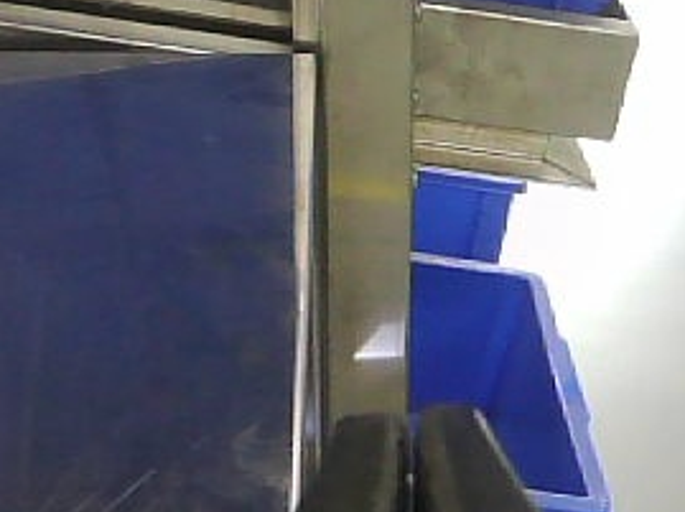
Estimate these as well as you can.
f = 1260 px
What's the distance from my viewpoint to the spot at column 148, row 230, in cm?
47.5

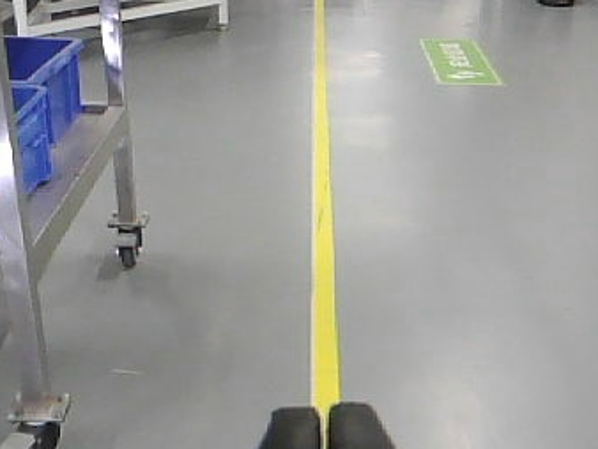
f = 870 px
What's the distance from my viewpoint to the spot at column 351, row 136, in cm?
299.8

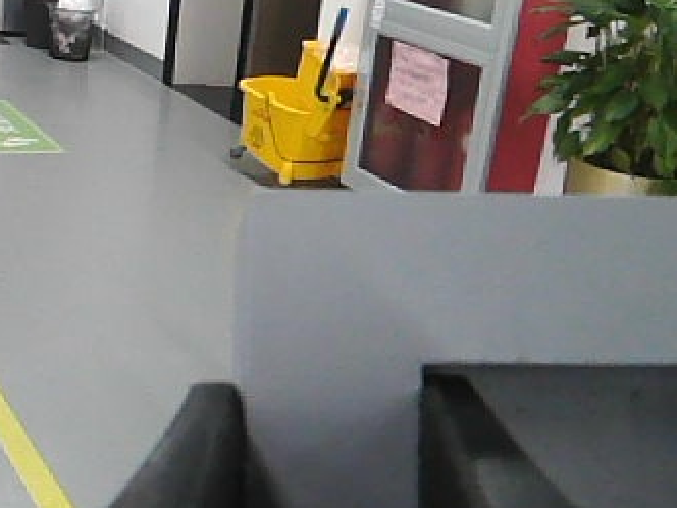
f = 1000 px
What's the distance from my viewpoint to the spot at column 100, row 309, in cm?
253.7

